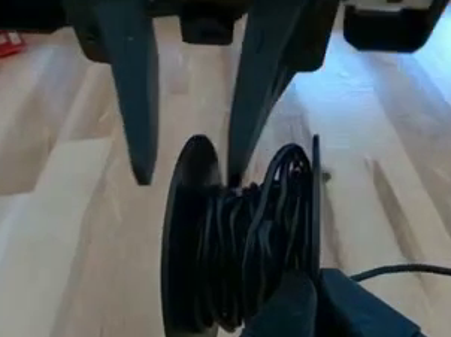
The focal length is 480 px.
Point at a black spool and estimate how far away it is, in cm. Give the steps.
Pixel: (242, 233)
Endpoints: (162, 257), (318, 257)
Size in pixels = 318 - 162 = 156 px
Real size ~ 3.8 cm
Depth = focal length * real size / size in pixels = 480 * 3.8 / 156 = 11.7 cm
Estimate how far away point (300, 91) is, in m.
0.348
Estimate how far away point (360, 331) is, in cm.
7.2
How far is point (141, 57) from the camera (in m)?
0.146
